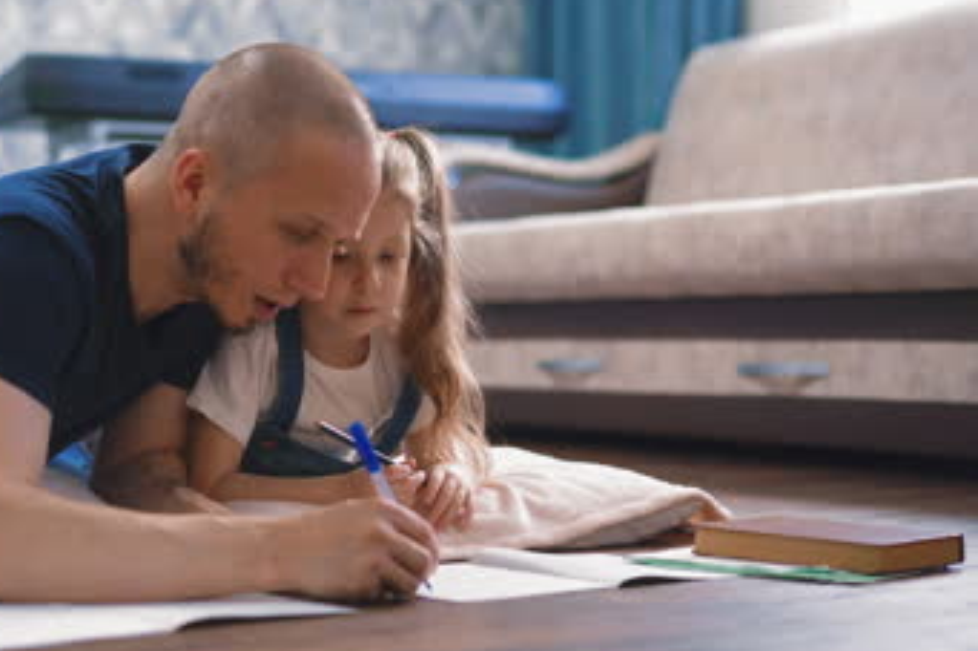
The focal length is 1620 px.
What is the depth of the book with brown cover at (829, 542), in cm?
163.7
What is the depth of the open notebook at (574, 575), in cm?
160.6
